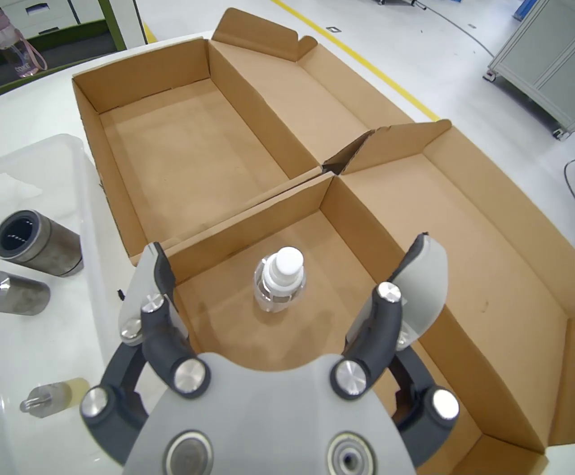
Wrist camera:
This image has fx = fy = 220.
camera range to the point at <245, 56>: 14 inches.
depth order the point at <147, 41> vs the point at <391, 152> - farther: The point at <147, 41>.
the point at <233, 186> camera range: 12 inches.
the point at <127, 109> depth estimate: 14 inches.
